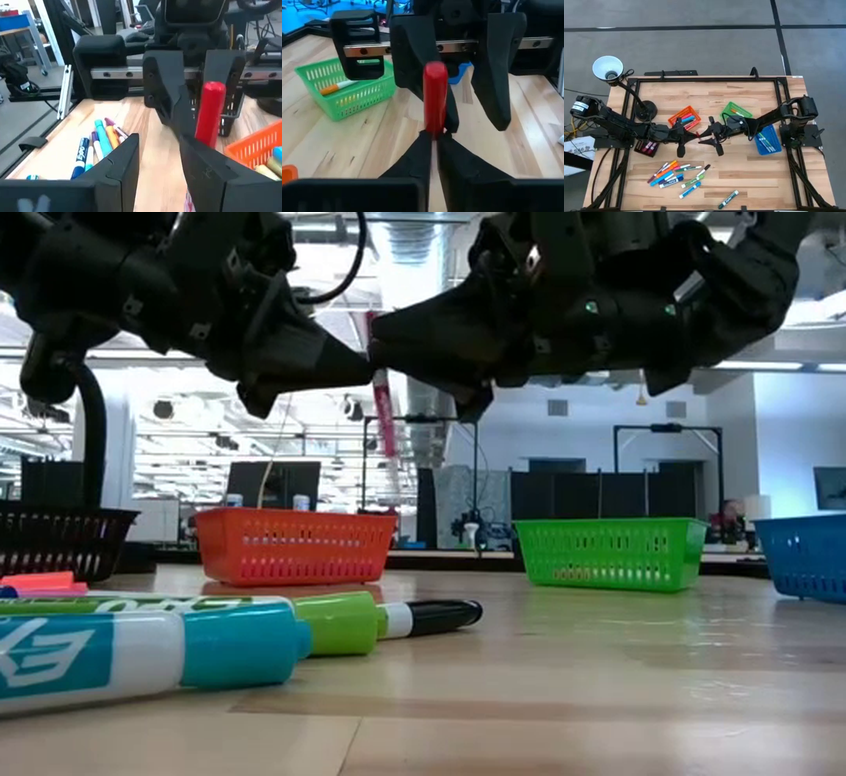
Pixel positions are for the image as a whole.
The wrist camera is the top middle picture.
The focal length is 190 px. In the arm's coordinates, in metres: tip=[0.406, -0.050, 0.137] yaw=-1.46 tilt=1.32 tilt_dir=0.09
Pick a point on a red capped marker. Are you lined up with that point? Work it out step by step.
Red capped marker: at (435, 97)
Going straight down, the gripper lands at: (434, 141)
Error right in the picture ≈ -0.005 m
Error up in the picture ≈ -0.008 m (measured parallel to the ground, though from here the point appears above the landing spot)
Picture right, in the arm's axes = (cos(yaw), sin(yaw)) = (cos(-1.46), sin(-1.46)) = (0.111, -0.994)
Picture up, in the arm's axes = (-sin(yaw), cos(yaw)) = (0.994, 0.111)
Move = error right * picture right + error up * picture up = -0.005 * (0.111, -0.994) + (-0.008) * (0.994, 0.111) = (-0.009, 0.004) m
Target = tip + move = (0.406, -0.050) + (-0.009, 0.004) = (0.397, -0.046) m
Length of the move = sqrt((-0.009)^2 + 0.004^2) = 0.010 m
Lined up (within 0.02 m)? 0.010 < 0.02, so yes
